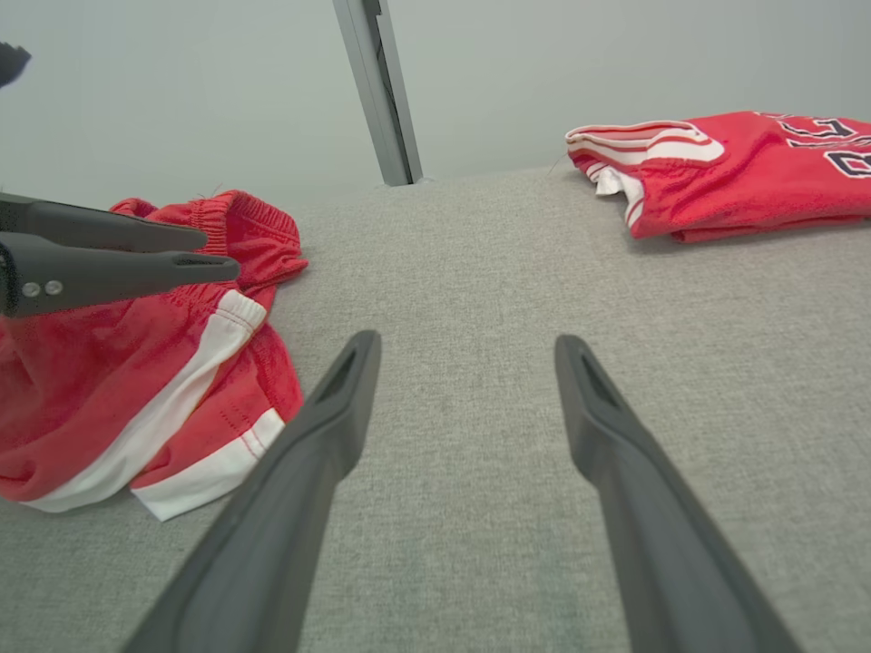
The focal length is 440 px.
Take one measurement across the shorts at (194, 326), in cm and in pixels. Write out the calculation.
True span ≈ 19.8 cm
Endpoints: (11, 500), (297, 230)
Span in pixels = √((297 - 11)² + (500 - 230)²) = 393 px
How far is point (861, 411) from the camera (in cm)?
17.8
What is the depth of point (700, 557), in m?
0.062
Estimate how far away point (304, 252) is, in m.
0.318
